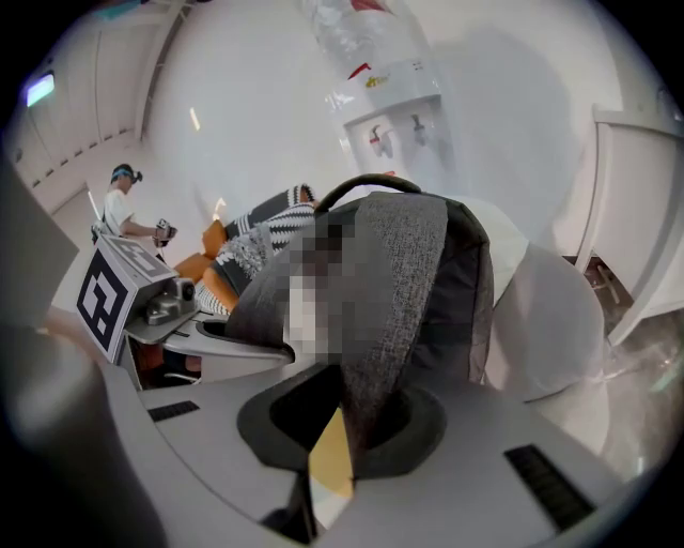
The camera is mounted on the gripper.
Distance of the spot at pixel x=480, y=191 from camera < 70 centimeters? True or false?
Answer:
True
How far do you reckon the spot at pixel x=224, y=293 is from the spot at pixel x=282, y=184 in centimeters?
Answer:
72.3 centimeters
Tell me which of the spot at pixel x=447, y=154 and the spot at pixel x=282, y=184 sits nearer to the lens.
Answer:
The spot at pixel x=447, y=154
